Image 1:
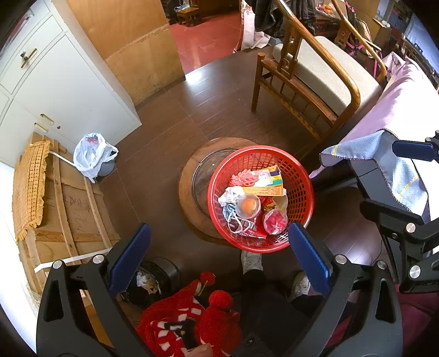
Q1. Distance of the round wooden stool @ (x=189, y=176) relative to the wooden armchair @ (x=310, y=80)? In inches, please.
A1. 23.1 inches

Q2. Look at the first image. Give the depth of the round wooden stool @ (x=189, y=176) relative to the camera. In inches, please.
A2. 20.1 inches

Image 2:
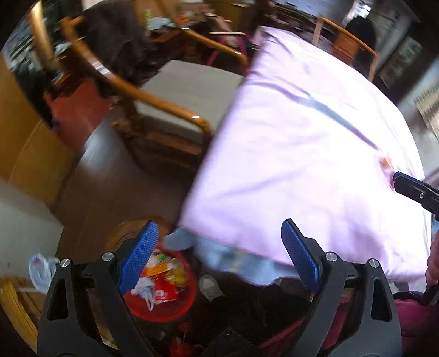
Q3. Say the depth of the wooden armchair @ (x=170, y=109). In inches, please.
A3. 17.5 inches

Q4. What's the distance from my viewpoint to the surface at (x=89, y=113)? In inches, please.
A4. 55.8 inches

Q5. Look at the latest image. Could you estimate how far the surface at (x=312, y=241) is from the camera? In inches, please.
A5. 3.2 inches

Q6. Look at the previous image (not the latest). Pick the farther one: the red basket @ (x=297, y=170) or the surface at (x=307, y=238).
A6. the red basket @ (x=297, y=170)

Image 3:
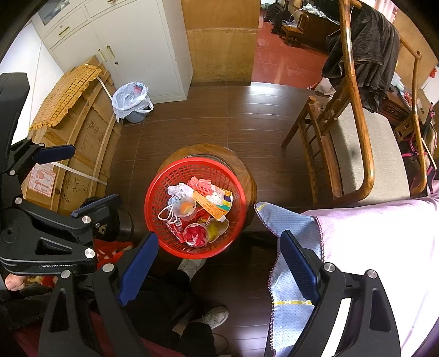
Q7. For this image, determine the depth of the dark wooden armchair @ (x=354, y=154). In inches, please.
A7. 17.5 inches

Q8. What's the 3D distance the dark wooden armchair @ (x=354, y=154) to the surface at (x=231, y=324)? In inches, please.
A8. 38.9 inches

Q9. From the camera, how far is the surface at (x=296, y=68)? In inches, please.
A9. 63.9 inches

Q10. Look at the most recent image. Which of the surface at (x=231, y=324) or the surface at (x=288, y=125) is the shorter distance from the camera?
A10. the surface at (x=231, y=324)

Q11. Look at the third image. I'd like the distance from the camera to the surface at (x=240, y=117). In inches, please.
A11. 43.5 inches

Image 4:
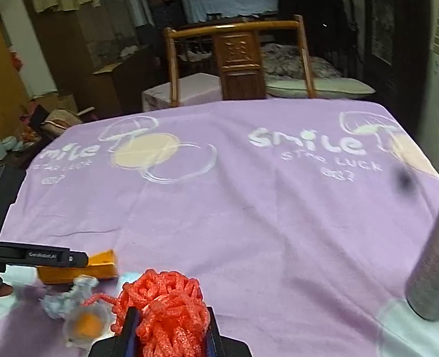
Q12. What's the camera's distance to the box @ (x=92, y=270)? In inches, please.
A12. 12.9 inches

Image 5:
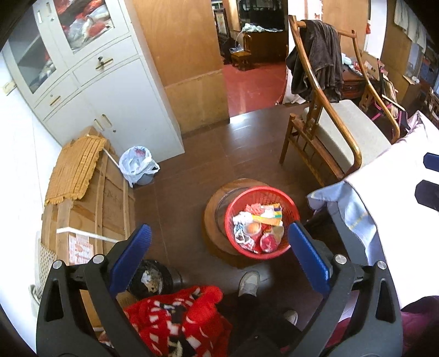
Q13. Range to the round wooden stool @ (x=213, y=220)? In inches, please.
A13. 24.8 inches

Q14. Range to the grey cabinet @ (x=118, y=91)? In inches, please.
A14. 29.4 inches

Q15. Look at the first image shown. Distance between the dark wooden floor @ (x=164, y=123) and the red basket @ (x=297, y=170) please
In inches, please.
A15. 38.4 inches

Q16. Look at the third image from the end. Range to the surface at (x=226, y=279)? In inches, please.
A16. 29.9 inches

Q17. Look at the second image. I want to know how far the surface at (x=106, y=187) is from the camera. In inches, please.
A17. 37.6 inches

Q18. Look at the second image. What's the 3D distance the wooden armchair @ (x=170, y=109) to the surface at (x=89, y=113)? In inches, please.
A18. 69.2 inches

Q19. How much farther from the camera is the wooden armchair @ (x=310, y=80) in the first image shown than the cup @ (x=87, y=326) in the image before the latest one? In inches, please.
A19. 9.7 inches

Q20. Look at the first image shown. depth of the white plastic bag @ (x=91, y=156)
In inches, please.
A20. 32.5 inches

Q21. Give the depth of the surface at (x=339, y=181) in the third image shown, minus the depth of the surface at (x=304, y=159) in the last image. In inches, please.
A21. -14.1 inches

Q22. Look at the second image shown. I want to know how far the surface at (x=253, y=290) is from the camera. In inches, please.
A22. 30.1 inches

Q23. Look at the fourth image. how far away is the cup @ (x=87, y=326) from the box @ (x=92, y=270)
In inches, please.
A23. 2.9 inches

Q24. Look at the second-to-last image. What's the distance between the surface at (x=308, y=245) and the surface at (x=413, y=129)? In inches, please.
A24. 61.4 inches

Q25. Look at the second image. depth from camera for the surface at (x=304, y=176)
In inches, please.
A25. 9.7 inches

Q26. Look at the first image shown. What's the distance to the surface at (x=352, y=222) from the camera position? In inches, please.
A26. 30.3 inches

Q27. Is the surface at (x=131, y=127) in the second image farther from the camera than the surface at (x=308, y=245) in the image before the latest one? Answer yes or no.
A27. yes

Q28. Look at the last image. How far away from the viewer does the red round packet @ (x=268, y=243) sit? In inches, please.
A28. 17.0 inches

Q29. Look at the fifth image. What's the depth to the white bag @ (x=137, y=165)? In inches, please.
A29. 44.6 inches

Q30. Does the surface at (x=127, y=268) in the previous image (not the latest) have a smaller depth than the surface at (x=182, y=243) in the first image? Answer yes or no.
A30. yes

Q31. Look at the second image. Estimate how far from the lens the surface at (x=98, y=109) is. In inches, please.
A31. 56.9 inches

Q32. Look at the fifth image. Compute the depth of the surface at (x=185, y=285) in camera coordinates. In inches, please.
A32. 32.3 inches

